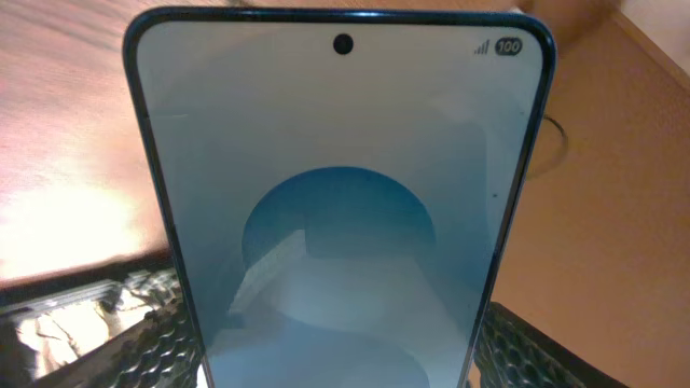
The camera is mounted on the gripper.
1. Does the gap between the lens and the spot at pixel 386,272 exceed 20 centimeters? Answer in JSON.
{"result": false}
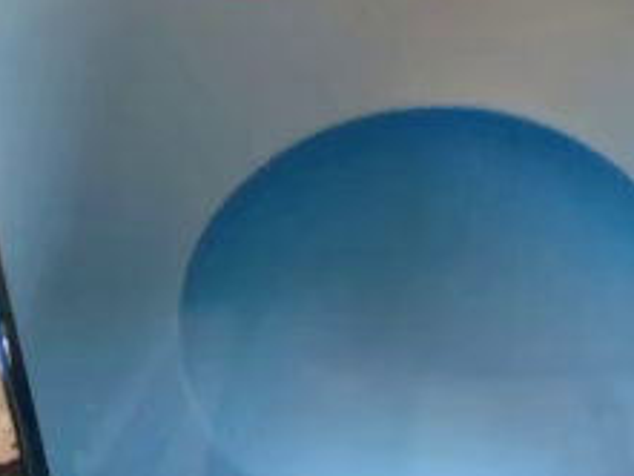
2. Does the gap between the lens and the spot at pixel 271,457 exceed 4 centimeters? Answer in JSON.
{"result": true}
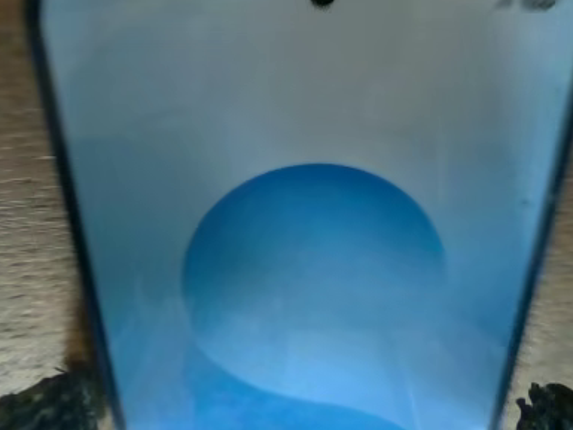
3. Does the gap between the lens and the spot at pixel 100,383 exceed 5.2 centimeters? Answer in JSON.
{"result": true}
